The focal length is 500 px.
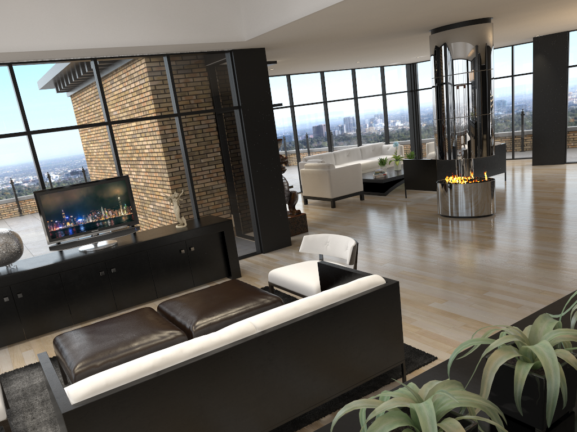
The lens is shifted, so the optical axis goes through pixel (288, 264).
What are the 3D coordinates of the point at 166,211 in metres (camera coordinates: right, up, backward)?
(-1.55, 0.66, -6.34)

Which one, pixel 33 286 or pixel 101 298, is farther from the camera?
pixel 101 298

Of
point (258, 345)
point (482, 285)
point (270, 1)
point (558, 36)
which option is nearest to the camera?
point (258, 345)

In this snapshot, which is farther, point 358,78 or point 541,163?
point 358,78

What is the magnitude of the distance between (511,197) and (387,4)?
16.1 feet

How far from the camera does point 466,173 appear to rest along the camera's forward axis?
7.47 m

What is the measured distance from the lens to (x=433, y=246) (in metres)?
6.35

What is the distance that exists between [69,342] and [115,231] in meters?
2.14

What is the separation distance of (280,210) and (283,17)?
2.70 m

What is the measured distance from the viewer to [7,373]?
437 centimetres

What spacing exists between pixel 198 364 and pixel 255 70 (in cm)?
512

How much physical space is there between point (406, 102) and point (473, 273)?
31.5 ft

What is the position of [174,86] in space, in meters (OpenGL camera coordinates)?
(-1.39, 2.17, -6.07)

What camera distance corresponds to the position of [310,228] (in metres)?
8.27

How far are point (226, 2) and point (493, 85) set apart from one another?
3839 mm

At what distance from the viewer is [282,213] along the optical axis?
7.17 m

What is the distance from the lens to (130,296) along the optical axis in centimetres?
555

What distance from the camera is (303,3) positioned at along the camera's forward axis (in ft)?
15.8

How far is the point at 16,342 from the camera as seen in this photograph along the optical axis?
196 inches

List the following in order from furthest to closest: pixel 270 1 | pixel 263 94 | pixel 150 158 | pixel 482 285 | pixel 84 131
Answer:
pixel 263 94 → pixel 150 158 → pixel 84 131 → pixel 270 1 → pixel 482 285

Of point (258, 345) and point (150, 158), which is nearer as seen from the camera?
point (258, 345)

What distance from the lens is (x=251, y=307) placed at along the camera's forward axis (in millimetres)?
3933

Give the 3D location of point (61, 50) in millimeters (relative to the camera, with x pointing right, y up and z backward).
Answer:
(-2223, 2088, -4875)
